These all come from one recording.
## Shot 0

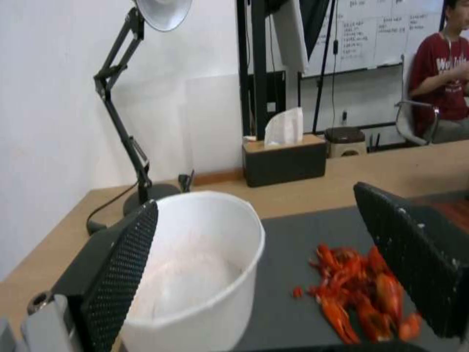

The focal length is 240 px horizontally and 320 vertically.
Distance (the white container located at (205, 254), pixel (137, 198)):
28 centimetres
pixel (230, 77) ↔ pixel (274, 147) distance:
19 centimetres
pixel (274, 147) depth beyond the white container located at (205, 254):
23 centimetres
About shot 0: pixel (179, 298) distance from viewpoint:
36 centimetres
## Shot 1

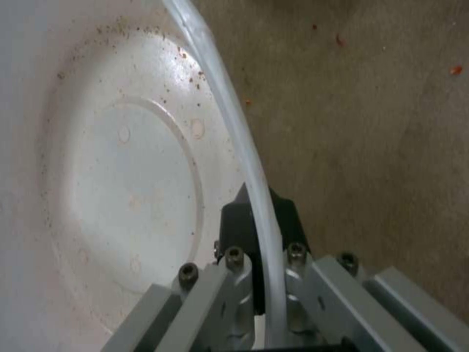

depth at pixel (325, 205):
72 centimetres
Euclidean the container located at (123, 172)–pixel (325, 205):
65 centimetres
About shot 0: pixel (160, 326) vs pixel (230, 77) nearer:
pixel (160, 326)
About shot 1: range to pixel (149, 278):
20 centimetres
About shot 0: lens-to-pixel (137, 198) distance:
61 centimetres
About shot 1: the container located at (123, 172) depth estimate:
19 centimetres
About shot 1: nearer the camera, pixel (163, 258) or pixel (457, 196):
pixel (163, 258)
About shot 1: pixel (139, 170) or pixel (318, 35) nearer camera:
pixel (139, 170)
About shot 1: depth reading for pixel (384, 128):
62 centimetres
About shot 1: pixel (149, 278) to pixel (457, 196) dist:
74 centimetres
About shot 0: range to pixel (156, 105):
69 centimetres
